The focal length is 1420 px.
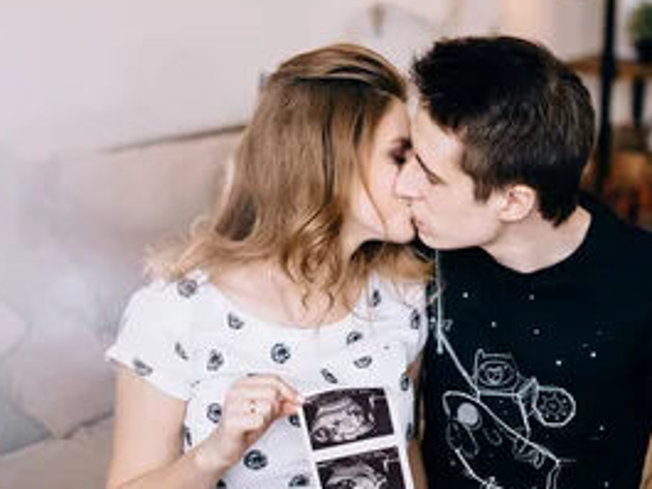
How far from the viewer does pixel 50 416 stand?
7.78 feet

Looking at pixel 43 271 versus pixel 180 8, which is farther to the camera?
pixel 180 8

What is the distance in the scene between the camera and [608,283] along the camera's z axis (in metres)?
1.59

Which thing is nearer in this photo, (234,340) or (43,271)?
(234,340)

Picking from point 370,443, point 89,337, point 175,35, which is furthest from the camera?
point 175,35

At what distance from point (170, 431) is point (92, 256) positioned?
117 cm

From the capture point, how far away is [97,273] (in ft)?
8.67

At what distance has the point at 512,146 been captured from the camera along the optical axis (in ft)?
5.01

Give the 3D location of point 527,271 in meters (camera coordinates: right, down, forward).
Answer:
(0.23, 0.03, 1.63)

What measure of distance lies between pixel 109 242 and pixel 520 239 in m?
1.27

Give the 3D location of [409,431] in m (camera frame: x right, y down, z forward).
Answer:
(0.10, 0.22, 1.66)

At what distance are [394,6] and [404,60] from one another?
8.2 inches

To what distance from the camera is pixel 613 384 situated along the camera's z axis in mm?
1596

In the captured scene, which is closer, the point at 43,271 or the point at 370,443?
the point at 370,443

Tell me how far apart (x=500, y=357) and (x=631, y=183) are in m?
3.16

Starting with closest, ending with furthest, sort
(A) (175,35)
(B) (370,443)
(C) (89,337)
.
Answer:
(B) (370,443), (C) (89,337), (A) (175,35)

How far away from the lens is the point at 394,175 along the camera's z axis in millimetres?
1593

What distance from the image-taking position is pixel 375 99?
158 cm

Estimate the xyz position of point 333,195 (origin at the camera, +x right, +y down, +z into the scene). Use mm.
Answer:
(8, -54, 1565)

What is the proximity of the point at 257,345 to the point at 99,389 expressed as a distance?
0.94 metres

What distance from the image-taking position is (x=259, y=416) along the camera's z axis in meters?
1.41

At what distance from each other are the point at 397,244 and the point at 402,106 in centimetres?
17

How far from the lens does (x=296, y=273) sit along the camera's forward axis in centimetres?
159
